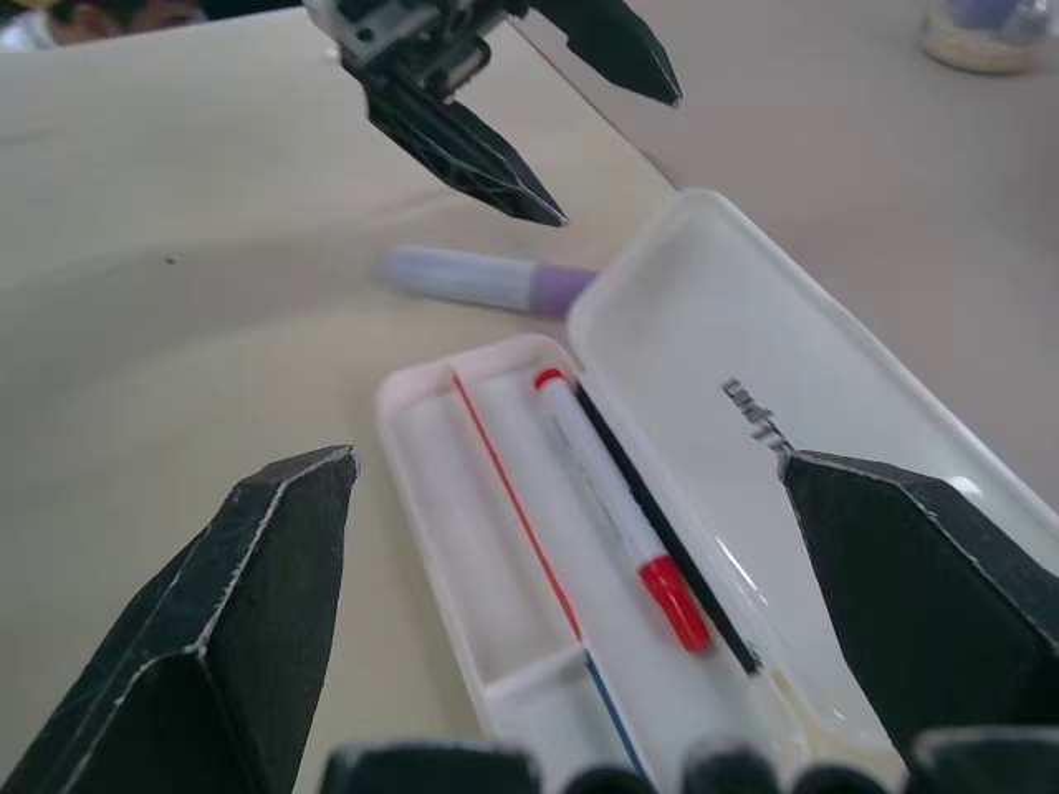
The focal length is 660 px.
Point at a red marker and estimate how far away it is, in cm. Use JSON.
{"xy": [656, 569], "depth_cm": 23.0}
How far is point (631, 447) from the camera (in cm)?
25.9
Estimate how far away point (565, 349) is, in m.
0.306
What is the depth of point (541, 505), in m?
0.256
